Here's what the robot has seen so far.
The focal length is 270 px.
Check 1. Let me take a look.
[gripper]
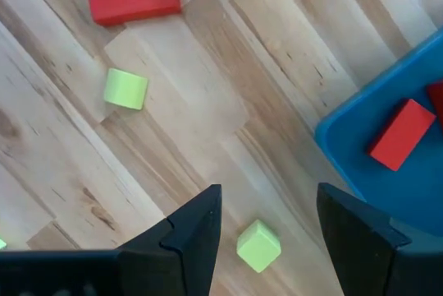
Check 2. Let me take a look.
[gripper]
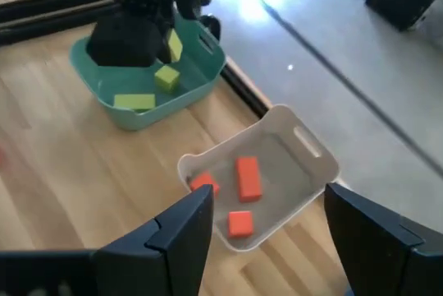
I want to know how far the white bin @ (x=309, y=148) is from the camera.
40.8 centimetres
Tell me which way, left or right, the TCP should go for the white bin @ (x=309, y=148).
right
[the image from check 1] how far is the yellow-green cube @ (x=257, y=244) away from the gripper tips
14.3 centimetres
